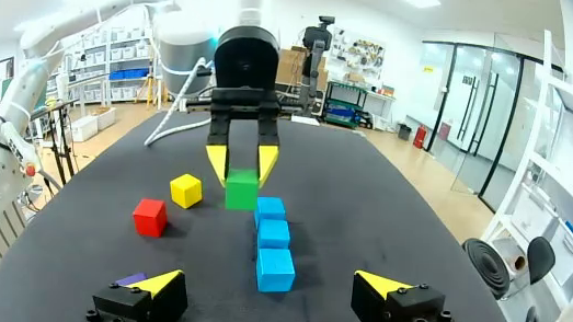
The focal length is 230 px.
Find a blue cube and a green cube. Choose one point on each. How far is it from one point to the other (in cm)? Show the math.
Blue cube: at (274, 264), depth: about 19.7 cm
Green cube: at (242, 180), depth: about 21.0 cm
Offset in the image plane: about 8.0 cm
Depth offset = 21.0 - 19.7 = 1.3 cm
Straight-line distance = sqrt(offset in the image plane^2 + depth offset^2) = sqrt(8.0^2 + 1.3^2) = 8.1 cm
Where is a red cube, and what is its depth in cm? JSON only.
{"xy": [150, 213], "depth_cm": 22.2}
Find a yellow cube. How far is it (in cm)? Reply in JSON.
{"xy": [186, 187], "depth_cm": 27.3}
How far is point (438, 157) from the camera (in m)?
3.564
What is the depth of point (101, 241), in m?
0.206
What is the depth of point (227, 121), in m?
0.238
